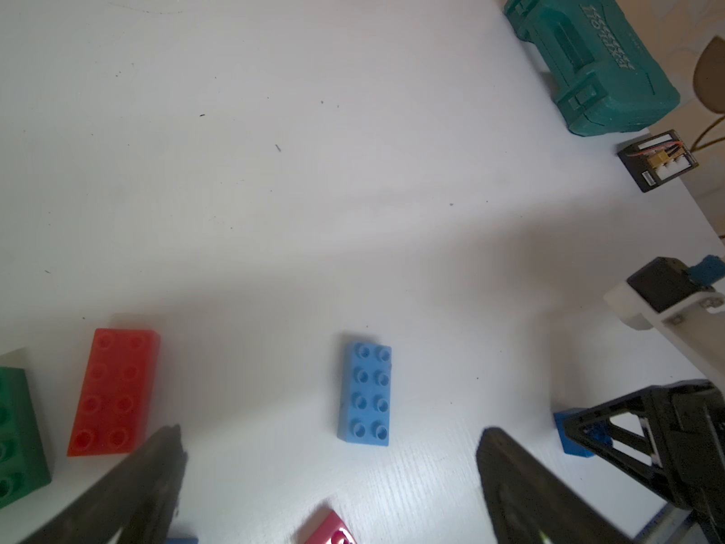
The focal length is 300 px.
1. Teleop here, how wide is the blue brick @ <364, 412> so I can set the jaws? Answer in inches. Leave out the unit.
1.4
